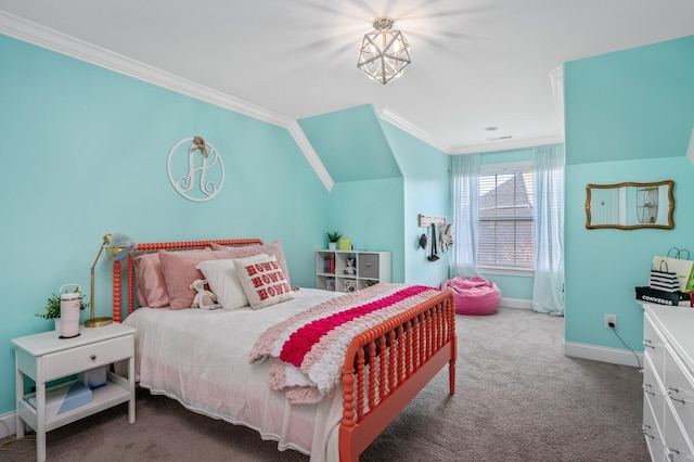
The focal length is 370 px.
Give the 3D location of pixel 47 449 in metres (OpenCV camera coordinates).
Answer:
(-1.66, 1.21, 2.06)

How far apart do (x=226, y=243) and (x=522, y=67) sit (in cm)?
289

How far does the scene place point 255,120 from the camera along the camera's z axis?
385 cm

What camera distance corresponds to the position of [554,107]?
3854 mm

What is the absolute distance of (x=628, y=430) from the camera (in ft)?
7.26

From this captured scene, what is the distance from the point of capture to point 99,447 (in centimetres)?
208

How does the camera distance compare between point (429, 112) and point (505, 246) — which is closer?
point (429, 112)

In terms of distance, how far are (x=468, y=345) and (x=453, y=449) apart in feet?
6.15

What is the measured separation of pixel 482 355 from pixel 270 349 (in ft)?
8.12

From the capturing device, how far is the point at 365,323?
1.89 meters

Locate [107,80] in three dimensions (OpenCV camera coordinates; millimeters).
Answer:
(-1731, -1088, 2693)

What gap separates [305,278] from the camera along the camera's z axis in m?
4.50

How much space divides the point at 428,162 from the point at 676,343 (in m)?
4.03

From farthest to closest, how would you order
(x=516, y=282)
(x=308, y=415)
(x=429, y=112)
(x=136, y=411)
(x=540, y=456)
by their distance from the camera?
1. (x=516, y=282)
2. (x=429, y=112)
3. (x=136, y=411)
4. (x=540, y=456)
5. (x=308, y=415)

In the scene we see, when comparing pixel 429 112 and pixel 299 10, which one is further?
pixel 429 112

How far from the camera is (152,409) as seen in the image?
8.18 ft

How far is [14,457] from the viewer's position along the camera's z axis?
2008 mm

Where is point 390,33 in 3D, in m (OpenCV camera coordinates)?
(0.27, -1.21, 2.28)

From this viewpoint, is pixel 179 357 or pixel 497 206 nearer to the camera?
pixel 179 357

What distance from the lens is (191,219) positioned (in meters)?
3.24

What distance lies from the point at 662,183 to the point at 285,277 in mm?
3278

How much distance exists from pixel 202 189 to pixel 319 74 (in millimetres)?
1425

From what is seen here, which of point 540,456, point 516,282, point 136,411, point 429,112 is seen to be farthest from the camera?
point 516,282
